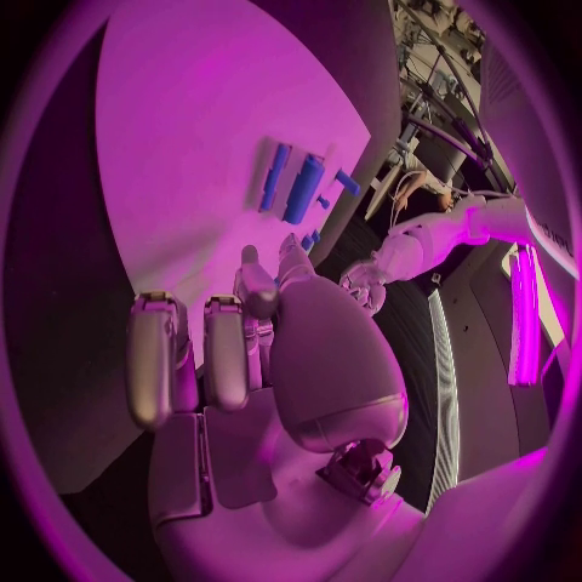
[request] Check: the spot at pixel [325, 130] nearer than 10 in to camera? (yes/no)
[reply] yes
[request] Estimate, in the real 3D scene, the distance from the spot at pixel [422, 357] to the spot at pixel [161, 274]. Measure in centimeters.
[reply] about 216.2 cm
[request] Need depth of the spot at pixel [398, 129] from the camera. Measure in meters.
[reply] about 0.377 m
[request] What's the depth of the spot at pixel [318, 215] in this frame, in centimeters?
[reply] about 29.7 cm
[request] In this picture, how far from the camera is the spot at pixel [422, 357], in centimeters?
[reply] about 140.0 cm
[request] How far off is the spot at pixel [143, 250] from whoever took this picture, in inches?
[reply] about 3.2 in
